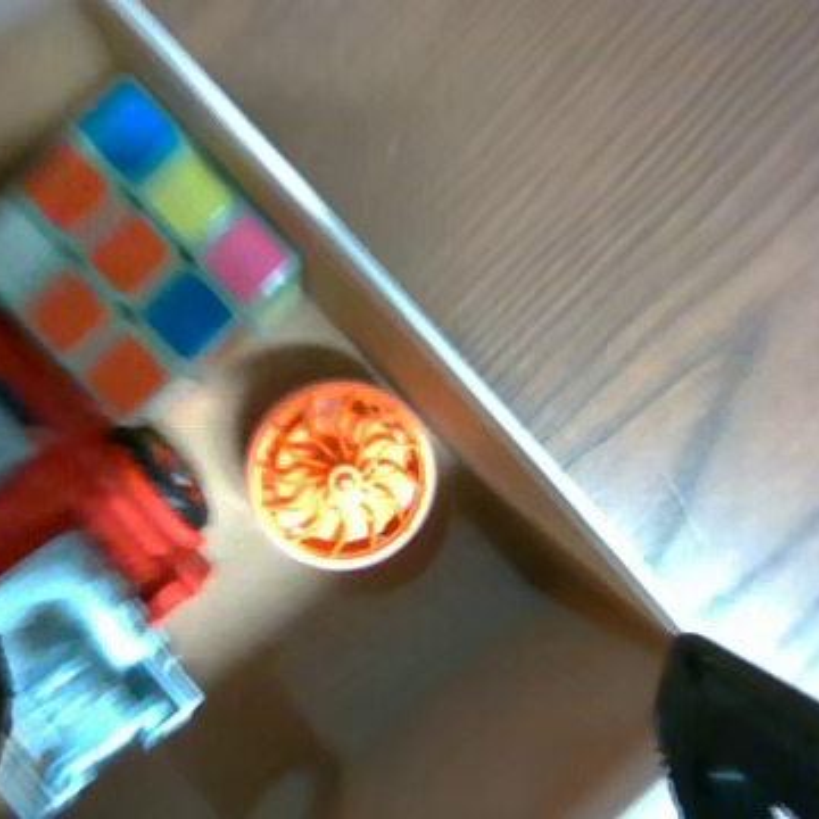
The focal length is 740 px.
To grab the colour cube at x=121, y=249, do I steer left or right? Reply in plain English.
Pretty sure it's left.

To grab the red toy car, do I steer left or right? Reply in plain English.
Pretty sure it's left.

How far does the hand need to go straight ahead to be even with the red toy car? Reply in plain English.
Roughly 73 millimetres ahead of the tips.

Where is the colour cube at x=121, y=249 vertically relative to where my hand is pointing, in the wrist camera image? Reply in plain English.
Nudge it 31 millimetres up.

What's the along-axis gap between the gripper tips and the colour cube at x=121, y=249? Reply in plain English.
Still 96 millimetres.

